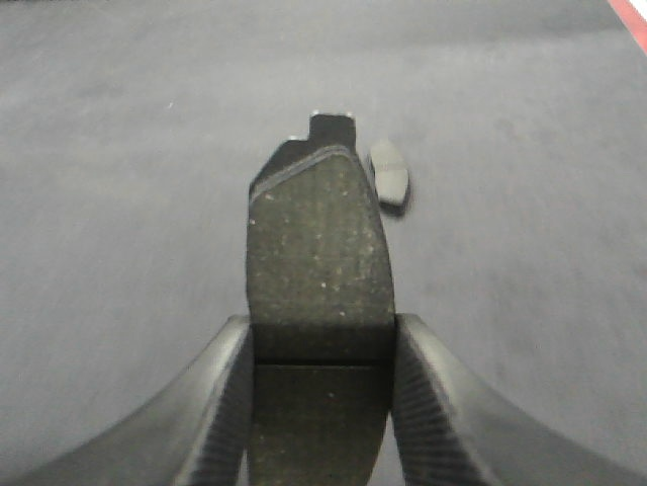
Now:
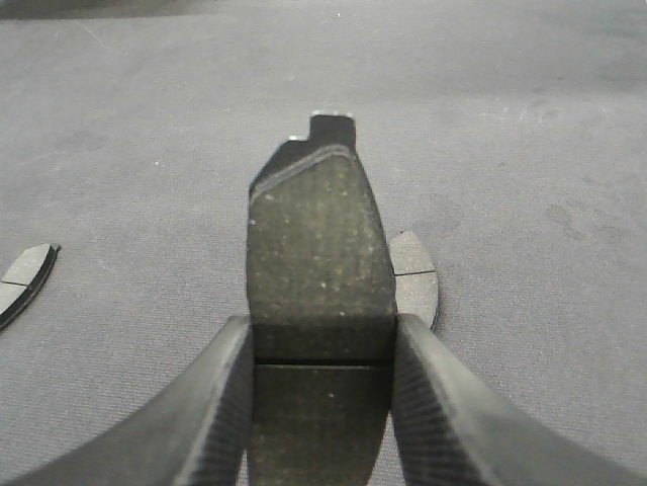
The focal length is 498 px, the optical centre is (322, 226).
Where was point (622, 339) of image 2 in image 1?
[547, 202]
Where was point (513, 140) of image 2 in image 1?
[469, 75]
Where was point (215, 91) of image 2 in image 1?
[216, 50]
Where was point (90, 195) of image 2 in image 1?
[116, 131]
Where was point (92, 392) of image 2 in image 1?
[138, 261]
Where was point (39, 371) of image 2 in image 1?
[93, 250]
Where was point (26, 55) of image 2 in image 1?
[40, 28]
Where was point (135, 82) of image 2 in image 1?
[143, 46]
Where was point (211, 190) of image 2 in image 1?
[220, 123]
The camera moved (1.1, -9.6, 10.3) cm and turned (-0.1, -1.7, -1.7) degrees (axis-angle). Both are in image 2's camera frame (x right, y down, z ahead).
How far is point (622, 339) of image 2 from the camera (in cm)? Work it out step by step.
Match in image 1: (547, 202)
Lens distortion: small
Corrected for the turn = (547, 202) rotated by (0.1, 1.7, 1.7) degrees = (566, 208)
Parallax in y = 208 - 339 = -131 px
Pixels from centre = 208 - 226 = -18 px
Depth = (focal length * move down - pixels from centre * move ahead) / parallax = (498 * (-9.6) - (-18) * 10.3) / (-131) = (-4780.8 - (-185.4)) / (-131) = -4595.4 / (-131) = 35.1 cm
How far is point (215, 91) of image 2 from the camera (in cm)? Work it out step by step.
Match in image 1: (216, 50)
Lens distortion: small
Corrected for the turn = (216, 50) rotated by (0.1, 1.7, 1.7) degrees = (237, 47)
Parallax in y = 47 - 91 = -44 px
Pixels from centre = 47 - 226 = -179 px
Depth = (focal length * move down - pixels from centre * move ahead) / parallax = (498 * (-9.6) - (-179) * 10.3) / (-44) = (-4780.8 - (-1843.7)) / (-44) = -2937.1 / (-44) = 66.8 cm
